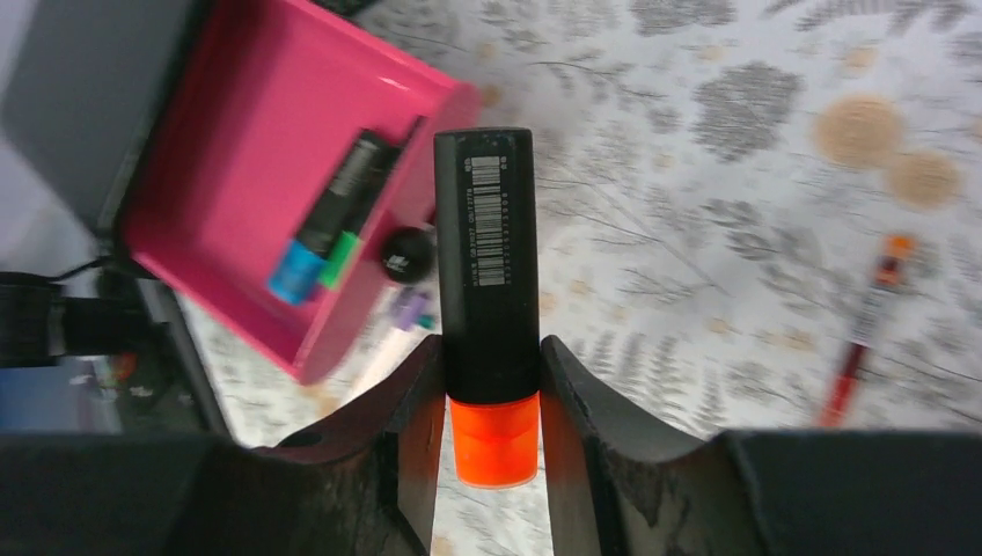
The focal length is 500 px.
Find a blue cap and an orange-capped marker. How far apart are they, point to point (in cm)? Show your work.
Blue cap: at (291, 284), depth ≈ 27.9 cm
Orange-capped marker: at (485, 182), depth ≈ 12.1 cm
Difference in the image plane ≈ 11.5 cm
Depth difference = 27.9 - 12.1 = 15.8 cm
Distance = √(difference in the image plane² + depth difference²) = √(11.5² + 15.8²) = 19.5 cm
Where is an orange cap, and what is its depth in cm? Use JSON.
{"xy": [496, 429], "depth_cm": 14.0}
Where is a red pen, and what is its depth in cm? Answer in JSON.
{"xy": [898, 248], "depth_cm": 25.6}
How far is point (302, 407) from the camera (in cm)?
43.8
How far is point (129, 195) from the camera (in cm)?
26.7
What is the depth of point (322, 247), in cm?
27.4
